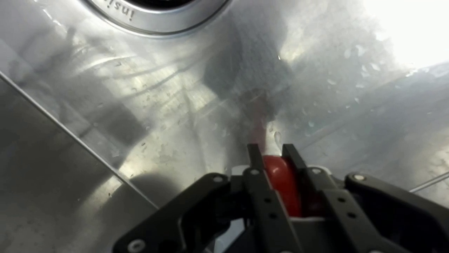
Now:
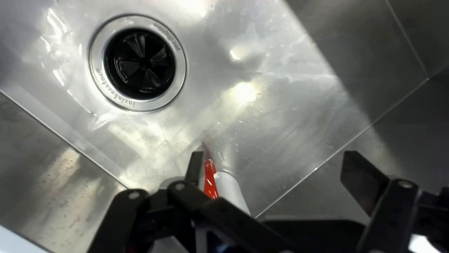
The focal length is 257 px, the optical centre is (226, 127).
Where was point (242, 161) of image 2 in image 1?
[309, 151]
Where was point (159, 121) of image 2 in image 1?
[177, 58]
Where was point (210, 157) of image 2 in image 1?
[257, 137]
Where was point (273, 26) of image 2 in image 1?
out of view
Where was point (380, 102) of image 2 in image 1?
out of view
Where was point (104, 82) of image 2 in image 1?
out of view
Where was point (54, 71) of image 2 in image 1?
out of view
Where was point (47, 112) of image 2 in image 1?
out of view
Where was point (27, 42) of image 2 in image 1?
out of view
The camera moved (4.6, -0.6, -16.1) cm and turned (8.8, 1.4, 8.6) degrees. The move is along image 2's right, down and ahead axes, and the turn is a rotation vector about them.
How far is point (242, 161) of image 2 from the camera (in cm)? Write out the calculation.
Match in image 1: (309, 151)
Lens distortion: small
Corrected for the turn = (309, 151) rotated by (-8.8, -1.4, -8.6) degrees = (310, 179)
Disparity in x = 310 - 242 = 68 px
Pixels from centre = 310 - 226 = 84 px
Depth = (focal length · move right - pixels from centre · move ahead) / disparity = (257 · 4.6 - 84 · (-16.1)) / 68 = (1182.2 - (-1352.4)) / 68 = 2534.6 / 68 = 37.3 cm
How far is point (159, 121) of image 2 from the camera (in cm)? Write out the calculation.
Match in image 1: (177, 58)
Lens distortion: small
Corrected for the turn = (177, 58) rotated by (-8.8, -1.4, -8.6) degrees = (165, 107)
Disparity in y = 107 - 121 = -14 px
Pixels from centre = 107 - 127 = -20 px
Depth = (focal length · move down - pixels from centre · move ahead) / disparity = (257 · (-0.6) - (-20) · (-16.1)) / (-14) = (-154.2 - 322) / (-14) = -476.2 / (-14) = 34.0 cm
